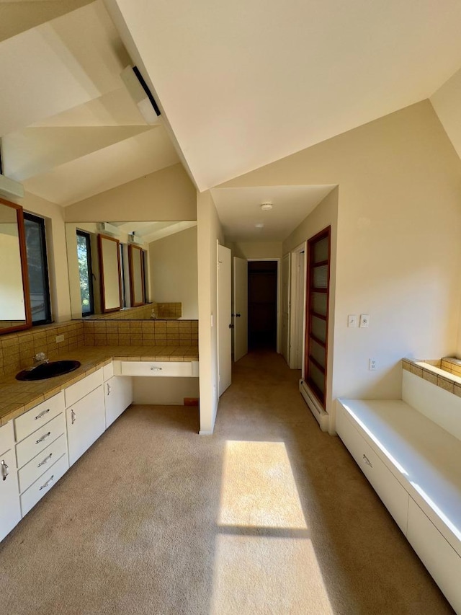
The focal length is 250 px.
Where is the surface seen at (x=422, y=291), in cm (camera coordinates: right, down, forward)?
(168, -14, 215)

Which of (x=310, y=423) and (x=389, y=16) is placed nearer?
(x=389, y=16)

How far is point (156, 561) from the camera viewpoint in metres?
1.30

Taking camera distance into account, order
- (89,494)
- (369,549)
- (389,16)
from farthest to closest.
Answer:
(89,494)
(369,549)
(389,16)

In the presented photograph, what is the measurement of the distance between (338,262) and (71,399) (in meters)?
2.45

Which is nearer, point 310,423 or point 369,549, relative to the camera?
point 369,549

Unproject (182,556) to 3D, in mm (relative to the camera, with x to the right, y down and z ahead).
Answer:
(-256, 1333, 1312)

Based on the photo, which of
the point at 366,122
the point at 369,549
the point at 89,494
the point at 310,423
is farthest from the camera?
the point at 310,423

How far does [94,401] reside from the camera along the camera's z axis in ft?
7.13

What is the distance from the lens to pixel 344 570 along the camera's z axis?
49.1 inches

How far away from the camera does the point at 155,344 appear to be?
284 cm

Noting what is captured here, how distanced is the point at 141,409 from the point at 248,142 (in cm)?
284

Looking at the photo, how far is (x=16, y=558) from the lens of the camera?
1.31 m

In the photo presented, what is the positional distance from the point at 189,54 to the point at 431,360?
2.74m

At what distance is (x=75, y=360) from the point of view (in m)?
2.25

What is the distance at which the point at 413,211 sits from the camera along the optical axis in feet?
6.86

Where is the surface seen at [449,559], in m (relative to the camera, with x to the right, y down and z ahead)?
(0.97, 1.12, 1.09)

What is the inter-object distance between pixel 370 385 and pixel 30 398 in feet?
8.69

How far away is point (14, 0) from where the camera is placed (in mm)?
1016

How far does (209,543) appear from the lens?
54.2 inches

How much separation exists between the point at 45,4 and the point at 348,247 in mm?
2263

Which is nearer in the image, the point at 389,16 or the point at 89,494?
the point at 389,16

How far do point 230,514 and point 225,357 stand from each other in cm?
188
